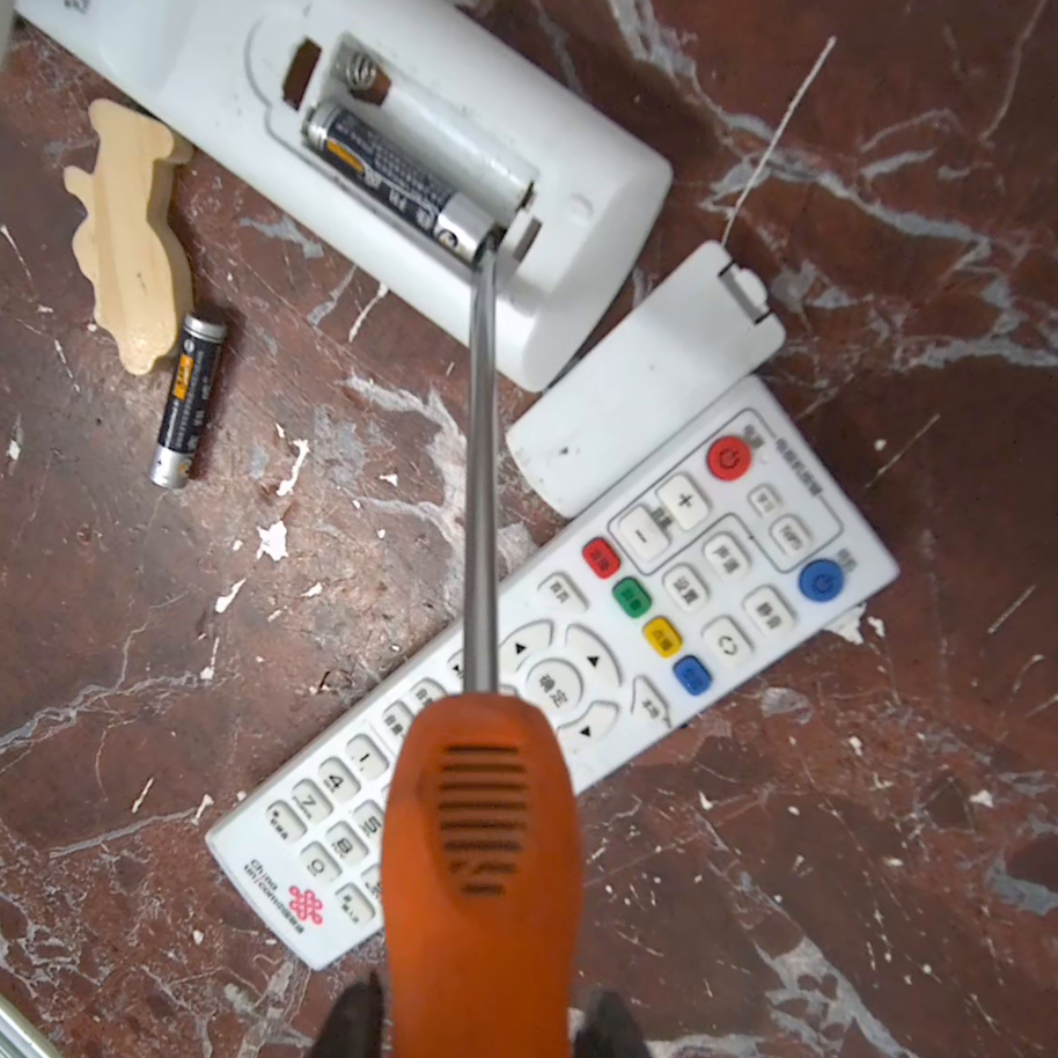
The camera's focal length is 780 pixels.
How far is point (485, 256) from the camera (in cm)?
15.2
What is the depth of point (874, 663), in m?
0.180
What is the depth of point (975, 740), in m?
0.179
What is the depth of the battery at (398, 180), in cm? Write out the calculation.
Physical size ≈ 4.4 cm
Edge pixels: (311, 116), (485, 245)
Apparent size = √((485 − 311)² + (245 − 116)²) = 217 px
Distance from the camera = focal length × physical size ÷ apparent size = 780 × 4.4 ÷ 217 = 15.8 cm
